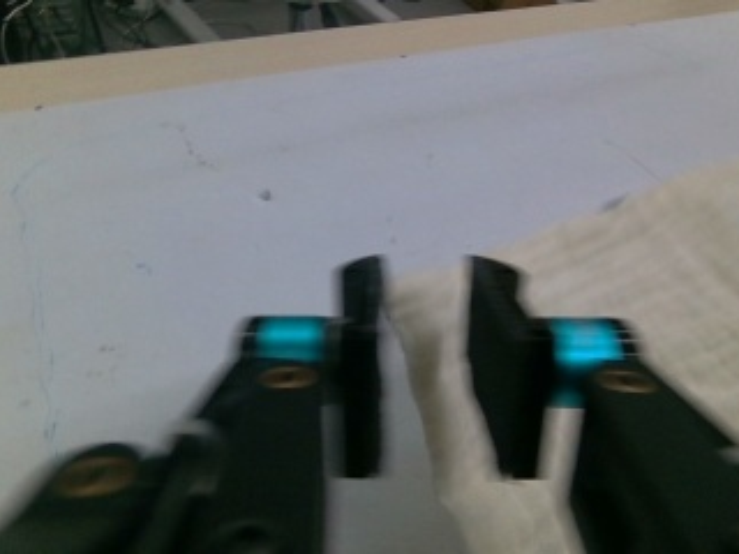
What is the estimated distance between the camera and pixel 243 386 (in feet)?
0.228

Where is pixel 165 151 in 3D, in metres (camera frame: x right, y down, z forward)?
(-0.094, -0.058, 0.230)

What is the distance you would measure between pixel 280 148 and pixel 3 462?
16.2 cm

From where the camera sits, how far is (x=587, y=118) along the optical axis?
0.288 m

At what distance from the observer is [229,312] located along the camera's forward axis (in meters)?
0.179

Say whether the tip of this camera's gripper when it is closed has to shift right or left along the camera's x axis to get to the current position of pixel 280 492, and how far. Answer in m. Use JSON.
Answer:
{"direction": "left", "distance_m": 0.020}

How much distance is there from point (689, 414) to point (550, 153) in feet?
0.728

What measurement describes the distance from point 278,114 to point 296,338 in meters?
0.201

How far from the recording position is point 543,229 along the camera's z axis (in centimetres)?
22.5

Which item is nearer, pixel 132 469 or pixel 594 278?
pixel 132 469

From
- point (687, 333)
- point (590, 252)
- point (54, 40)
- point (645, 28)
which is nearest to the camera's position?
point (687, 333)

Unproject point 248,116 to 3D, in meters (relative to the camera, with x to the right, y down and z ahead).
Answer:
(-0.061, -0.081, 0.253)

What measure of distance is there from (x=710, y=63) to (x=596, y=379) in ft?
1.277

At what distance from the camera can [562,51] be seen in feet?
1.110

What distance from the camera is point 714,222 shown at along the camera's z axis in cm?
23.8

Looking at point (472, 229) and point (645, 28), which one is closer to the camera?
point (472, 229)

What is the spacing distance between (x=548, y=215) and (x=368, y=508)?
154 millimetres

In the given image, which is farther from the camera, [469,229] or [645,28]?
[645,28]

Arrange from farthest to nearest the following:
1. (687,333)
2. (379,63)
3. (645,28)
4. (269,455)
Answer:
(645,28), (379,63), (687,333), (269,455)

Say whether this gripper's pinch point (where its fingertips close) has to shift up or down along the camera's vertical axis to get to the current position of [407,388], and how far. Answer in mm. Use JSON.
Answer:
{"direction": "down", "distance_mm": 30}

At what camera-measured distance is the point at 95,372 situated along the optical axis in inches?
6.30

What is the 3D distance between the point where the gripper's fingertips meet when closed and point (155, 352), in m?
0.099

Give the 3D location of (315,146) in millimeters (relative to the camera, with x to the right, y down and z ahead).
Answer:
(-26, -63, 244)

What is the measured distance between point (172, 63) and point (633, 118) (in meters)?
0.268

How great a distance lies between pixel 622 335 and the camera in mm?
81

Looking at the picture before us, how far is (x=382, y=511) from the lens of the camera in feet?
0.470

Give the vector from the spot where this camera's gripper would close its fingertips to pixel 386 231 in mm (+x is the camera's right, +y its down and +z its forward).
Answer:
(-4, -27, 99)
